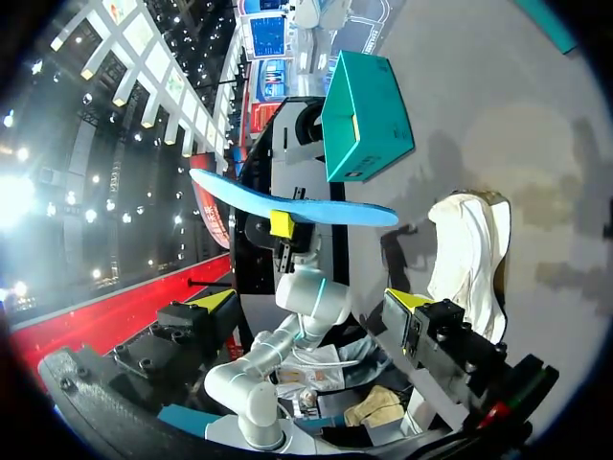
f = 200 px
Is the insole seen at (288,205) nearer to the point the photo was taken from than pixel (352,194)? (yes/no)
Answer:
yes
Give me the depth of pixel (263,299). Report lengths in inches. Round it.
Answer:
103 inches
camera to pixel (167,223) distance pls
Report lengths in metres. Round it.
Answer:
5.44 metres
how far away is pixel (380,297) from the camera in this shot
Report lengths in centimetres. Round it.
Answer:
63 centimetres
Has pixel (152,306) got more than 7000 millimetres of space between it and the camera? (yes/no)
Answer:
no
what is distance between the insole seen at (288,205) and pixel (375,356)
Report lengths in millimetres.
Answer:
1749 millimetres
